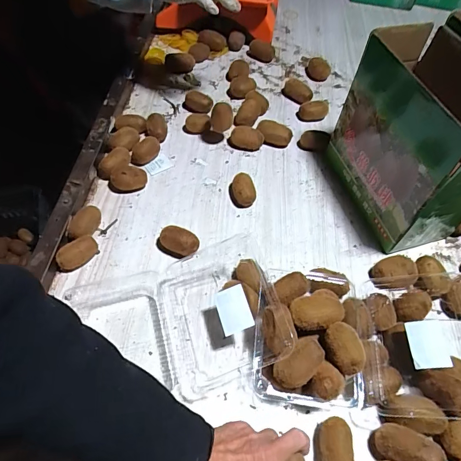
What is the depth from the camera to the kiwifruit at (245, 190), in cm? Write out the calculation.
Opposite edges: (243, 172), (243, 208)
Physical size parallel to the image plane ≈ 6.5 cm
Apparent size = 208 - 172 = 36 px
Focal length ≈ 370 px
Distance from the camera = focal length · physical size / apparent size = 370 · 6.5 / 36 = 66.8 cm
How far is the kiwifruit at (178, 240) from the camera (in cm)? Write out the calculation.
Opposite edges: (160, 232), (197, 250)
Physical size parallel to the image plane ≈ 6.6 cm
Apparent size = √((197 - 160)² + (250 - 232)²) = 41 px
Distance from the camera = focal length · physical size / apparent size = 370 · 6.6 / 41 = 59.6 cm
